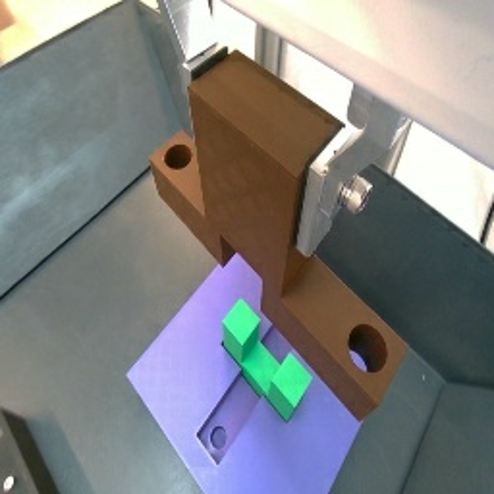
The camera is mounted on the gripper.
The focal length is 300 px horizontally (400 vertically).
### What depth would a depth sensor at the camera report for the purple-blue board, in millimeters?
around 345 mm

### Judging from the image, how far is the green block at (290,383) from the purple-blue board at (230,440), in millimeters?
around 100 mm

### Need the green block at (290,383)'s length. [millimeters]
around 49 mm

